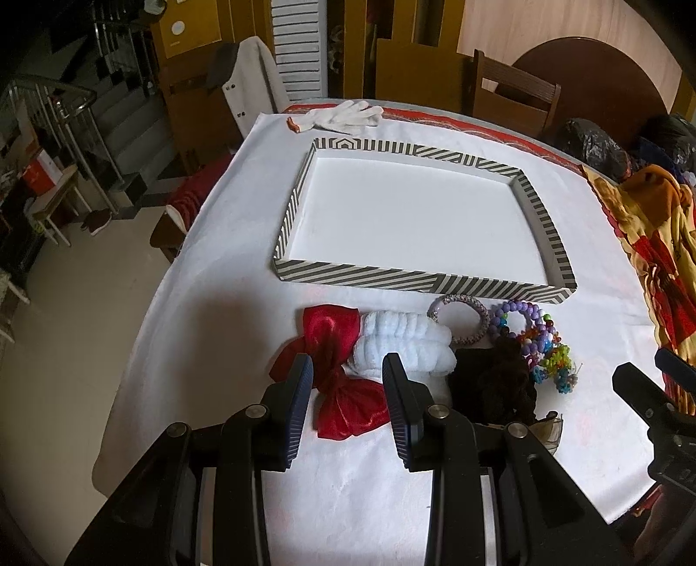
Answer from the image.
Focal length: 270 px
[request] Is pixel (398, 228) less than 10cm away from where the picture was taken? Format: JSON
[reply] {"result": false}
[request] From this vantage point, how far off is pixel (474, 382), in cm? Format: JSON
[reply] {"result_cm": 18.7}
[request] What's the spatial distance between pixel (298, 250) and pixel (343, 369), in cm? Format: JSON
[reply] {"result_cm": 13.8}
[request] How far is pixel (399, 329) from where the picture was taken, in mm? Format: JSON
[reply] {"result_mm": 201}
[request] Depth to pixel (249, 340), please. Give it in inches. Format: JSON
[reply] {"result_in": 9.1}
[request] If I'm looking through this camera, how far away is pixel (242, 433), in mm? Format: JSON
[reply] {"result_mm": 66}
